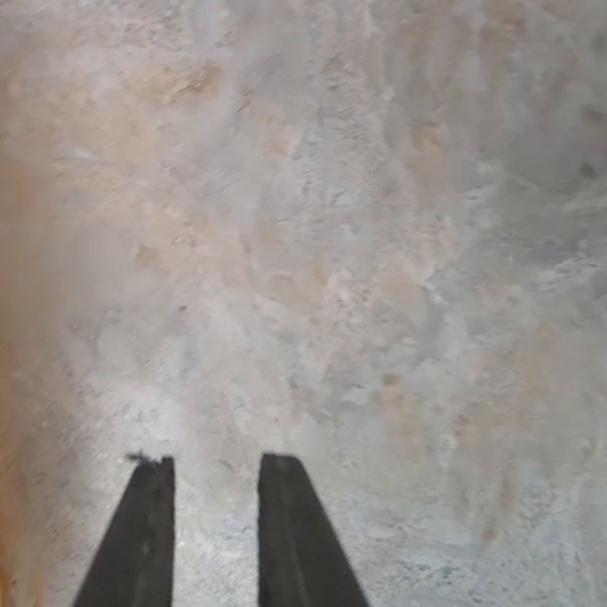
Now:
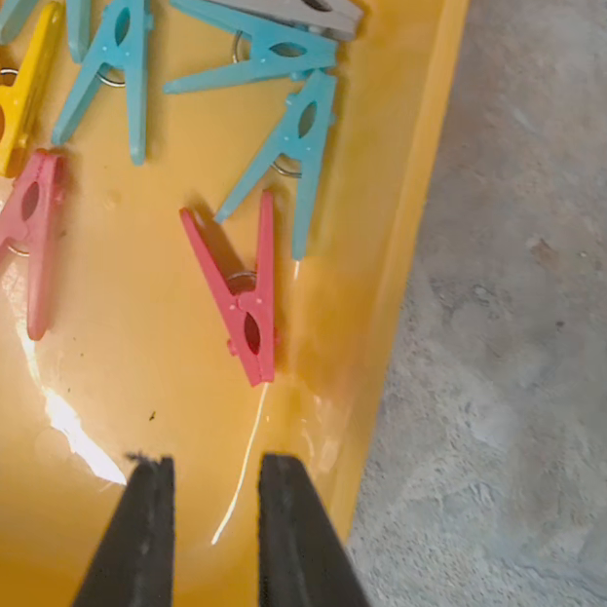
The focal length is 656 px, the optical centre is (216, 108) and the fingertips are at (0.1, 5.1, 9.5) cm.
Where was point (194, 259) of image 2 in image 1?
out of view
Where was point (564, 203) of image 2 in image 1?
[145, 205]
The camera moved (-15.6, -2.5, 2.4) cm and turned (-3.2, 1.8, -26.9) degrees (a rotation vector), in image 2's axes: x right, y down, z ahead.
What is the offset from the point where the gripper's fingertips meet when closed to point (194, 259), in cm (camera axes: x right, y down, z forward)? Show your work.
Match in image 1: out of view, so can't triangulate
Estimated depth ≈ 21.5 cm
Right of the camera ≈ -0.7 cm
Down from the camera ≈ 4.6 cm
From the fingertips = (right, down, depth) - fingertips = (-0.7, 4.6, 21.5) - (0.1, 5.1, 9.5) = (-0.8, -0.5, 12.0) cm
Between the fingers? no
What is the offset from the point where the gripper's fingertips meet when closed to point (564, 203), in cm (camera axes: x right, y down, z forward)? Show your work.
Match in image 1: (145, 205)
Lens distortion: small
Without the rotation = (145, 205) rotated by (3.2, -1.8, 26.9) degrees = (97, 122)
Disparity in x = 97 - 564 = -467 px
Pixels from centre = 97 - 216 = -119 px
Depth = (focal length · move right - pixels from centre · move ahead) / disparity = (656 · (-15.6) - (-119) · 2.4) / (-467) = (-10233.6 - (-285.6)) / (-467) = -9948 / (-467) = 21.3 cm
Right of the camera ≈ 11.4 cm
Down from the camera ≈ 2.8 cm
From the fingertips = (right, down, depth) - fingertips = (11.4, 2.8, 21.3) - (0.1, 5.1, 9.5) = (11.3, -2.3, 11.8) cm
Between the fingers? no
